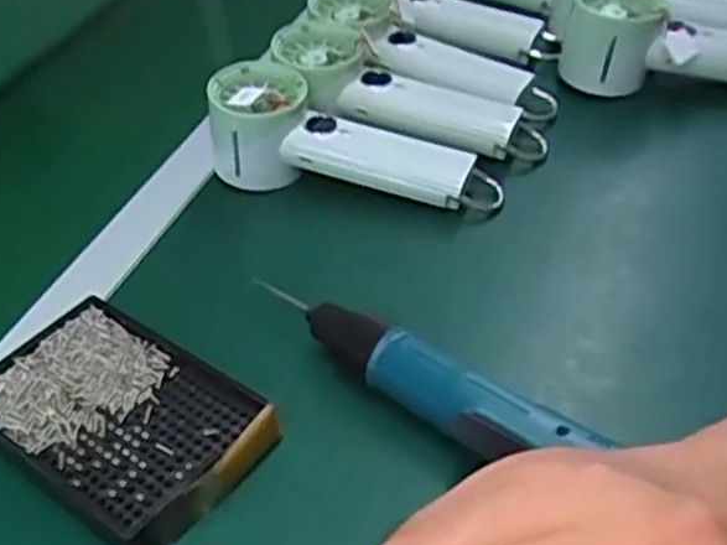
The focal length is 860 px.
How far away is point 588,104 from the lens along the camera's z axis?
1.996 feet

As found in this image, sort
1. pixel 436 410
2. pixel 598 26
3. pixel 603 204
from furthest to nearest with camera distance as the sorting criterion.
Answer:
pixel 598 26 → pixel 603 204 → pixel 436 410

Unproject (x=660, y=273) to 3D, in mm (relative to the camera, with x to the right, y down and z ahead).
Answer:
(167, 0, 490)

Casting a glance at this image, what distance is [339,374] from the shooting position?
1.405 ft

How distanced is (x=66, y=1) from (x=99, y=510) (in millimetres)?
1210

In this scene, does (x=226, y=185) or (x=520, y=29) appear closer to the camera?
(x=226, y=185)

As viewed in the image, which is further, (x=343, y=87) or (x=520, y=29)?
(x=520, y=29)

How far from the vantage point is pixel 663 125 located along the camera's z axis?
0.597 meters

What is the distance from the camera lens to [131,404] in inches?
16.50

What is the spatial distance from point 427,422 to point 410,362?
2.9cm

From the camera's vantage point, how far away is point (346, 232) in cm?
54.6

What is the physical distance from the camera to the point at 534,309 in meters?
0.454

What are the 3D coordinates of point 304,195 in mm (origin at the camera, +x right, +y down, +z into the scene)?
(-39, -51, 565)

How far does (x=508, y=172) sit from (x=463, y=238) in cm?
6.8

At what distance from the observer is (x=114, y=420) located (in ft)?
1.355

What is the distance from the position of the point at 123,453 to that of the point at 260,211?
0.714ft

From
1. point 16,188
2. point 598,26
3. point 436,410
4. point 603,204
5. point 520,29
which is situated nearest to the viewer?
point 436,410

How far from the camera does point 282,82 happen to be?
0.560 m

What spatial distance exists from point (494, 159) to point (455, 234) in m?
0.072

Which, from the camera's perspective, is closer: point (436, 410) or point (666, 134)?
point (436, 410)

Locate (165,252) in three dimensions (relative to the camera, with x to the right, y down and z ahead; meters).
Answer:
(-0.136, -0.014, 0.589)

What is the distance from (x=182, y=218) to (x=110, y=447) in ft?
0.703

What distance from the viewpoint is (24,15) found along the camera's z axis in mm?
1389
